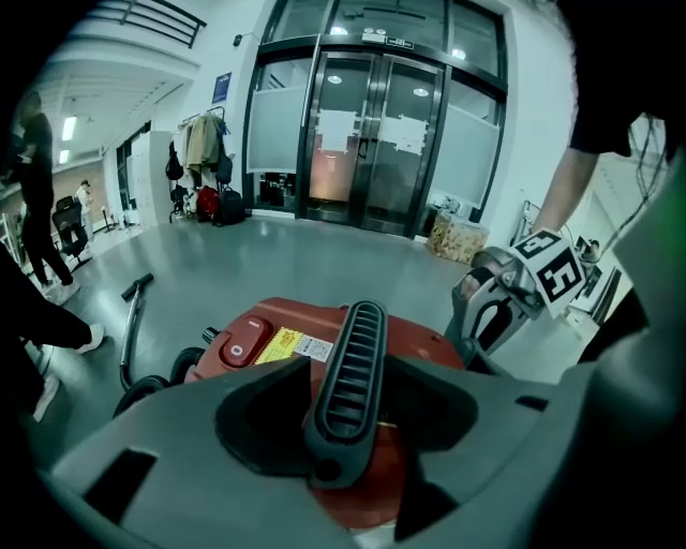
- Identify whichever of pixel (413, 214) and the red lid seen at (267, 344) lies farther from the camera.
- Pixel (413, 214)
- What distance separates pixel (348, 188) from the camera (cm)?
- 206.1 cm
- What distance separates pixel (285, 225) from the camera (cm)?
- 198.2 cm
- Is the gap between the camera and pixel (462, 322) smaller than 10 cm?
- No
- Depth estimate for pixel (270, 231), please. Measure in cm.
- 176.0 cm
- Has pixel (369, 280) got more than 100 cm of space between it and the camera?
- Yes
